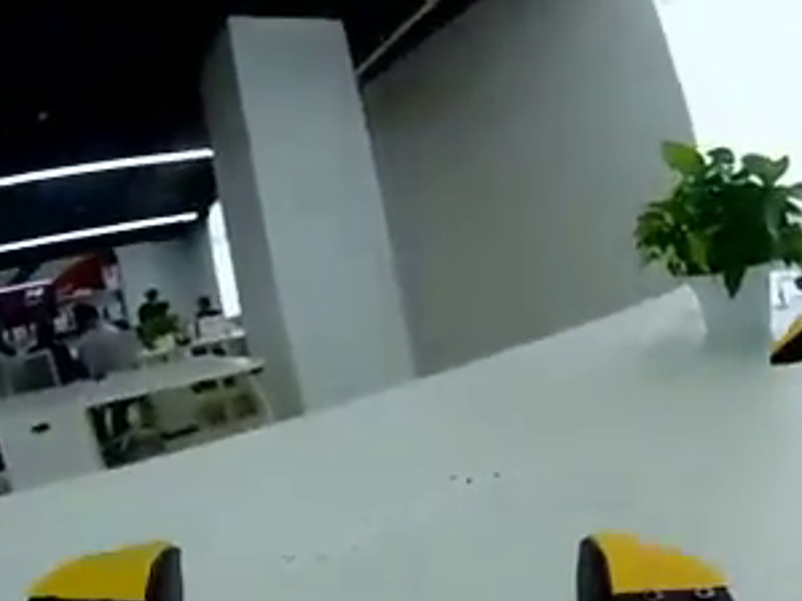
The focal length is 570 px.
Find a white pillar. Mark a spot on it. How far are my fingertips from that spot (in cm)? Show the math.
Where the fingertips would meet: at (353, 502), depth ~ 12.4 cm
White pillar: at (293, 154), depth ~ 255.4 cm
Ahead = object depth - fingertip depth = 255.4 - 12.4 = 243.0 cm
Right of the fingertips ~ -32.1 cm
Down from the fingertips ~ -64.3 cm
Distance = sqrt(ahead**2 + right**2 + down**2) = sqrt(243.0**2 + (-32.1)**2 + (-64.3)**2) = 253.4 cm
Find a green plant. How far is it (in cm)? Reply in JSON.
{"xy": [728, 215], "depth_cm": 77.4}
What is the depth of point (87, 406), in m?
1.88
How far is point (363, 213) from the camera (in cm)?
268.1
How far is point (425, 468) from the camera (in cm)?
64.0
